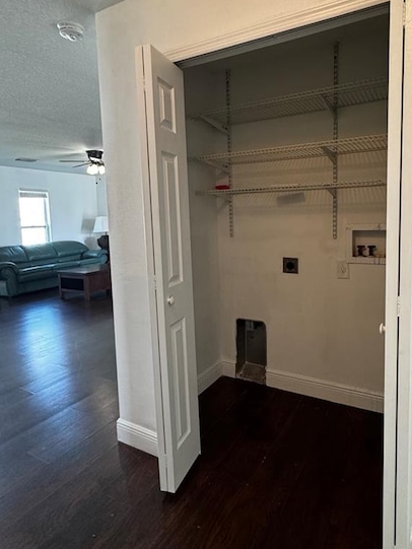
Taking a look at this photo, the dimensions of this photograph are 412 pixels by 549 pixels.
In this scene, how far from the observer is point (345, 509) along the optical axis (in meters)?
1.69

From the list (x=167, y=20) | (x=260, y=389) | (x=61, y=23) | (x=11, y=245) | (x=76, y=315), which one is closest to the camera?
(x=167, y=20)

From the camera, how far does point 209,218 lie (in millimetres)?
2770

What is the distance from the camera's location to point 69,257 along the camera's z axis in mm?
7987

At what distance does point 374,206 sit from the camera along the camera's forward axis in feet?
7.07

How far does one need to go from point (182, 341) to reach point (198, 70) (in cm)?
193

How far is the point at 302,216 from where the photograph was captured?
245cm

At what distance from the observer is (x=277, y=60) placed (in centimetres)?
237

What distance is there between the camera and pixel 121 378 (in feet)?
7.53

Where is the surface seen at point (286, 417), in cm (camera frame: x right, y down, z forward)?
(55, 94, 242)

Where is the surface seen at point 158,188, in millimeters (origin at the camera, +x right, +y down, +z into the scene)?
(-205, -390, 1585)

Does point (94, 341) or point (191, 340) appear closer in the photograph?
point (191, 340)

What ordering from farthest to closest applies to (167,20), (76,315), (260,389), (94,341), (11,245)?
(11,245) → (76,315) → (94,341) → (260,389) → (167,20)

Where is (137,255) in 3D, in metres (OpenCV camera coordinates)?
(-0.38, -0.12, 2.03)

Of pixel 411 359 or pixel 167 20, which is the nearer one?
pixel 411 359

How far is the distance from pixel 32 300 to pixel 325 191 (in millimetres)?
5724

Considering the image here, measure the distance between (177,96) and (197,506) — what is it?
1992mm

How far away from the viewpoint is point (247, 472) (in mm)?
1972

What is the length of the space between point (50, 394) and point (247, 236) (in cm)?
204

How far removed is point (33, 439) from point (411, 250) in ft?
8.21

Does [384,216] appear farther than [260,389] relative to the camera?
No

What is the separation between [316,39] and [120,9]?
3.77 ft

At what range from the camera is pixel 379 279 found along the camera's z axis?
2.22 metres
